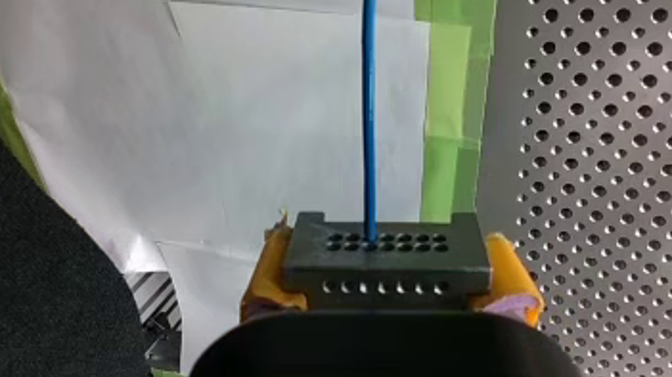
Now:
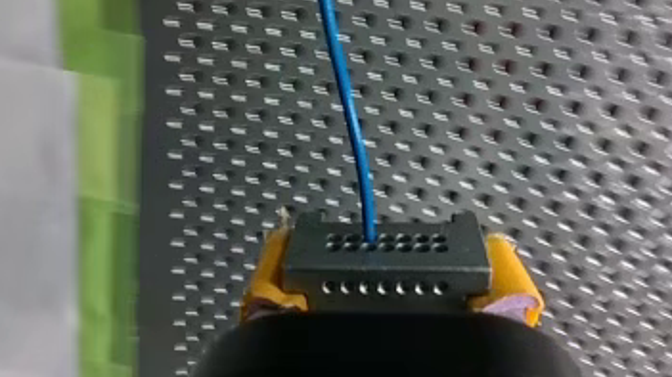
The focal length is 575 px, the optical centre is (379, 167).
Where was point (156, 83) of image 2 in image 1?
[508, 26]
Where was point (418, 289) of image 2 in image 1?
moved
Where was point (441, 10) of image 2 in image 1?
out of view
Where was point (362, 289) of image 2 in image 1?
moved
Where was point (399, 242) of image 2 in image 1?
on the gripper
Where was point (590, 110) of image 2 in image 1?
out of view
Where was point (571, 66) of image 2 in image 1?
out of view
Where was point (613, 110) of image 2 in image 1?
out of view
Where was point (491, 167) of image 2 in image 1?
out of view
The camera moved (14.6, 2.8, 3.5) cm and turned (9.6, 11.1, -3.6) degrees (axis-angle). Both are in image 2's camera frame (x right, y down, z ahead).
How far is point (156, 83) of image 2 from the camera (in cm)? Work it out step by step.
In image 1: (508, 26)
Lens distortion: small
Corrected for the turn = (508, 26) rotated by (-9.6, -11.1, 3.6) degrees = (398, 132)
Parallax in x = 398 − 156 = 242 px
Pixels from centre = 398 − 379 = 19 px
Depth = (focal length × move right − pixels from centre × move ahead) ÷ parallax = (575 × 14.6 − 19 × 3.5) ÷ 242 = (8395 − 66.5) ÷ 242 = 8328.5 ÷ 242 = 34.4 cm
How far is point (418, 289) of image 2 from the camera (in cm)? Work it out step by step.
In image 1: it moved, so can't triangulate
Depth by eye ≈ 11.2 cm
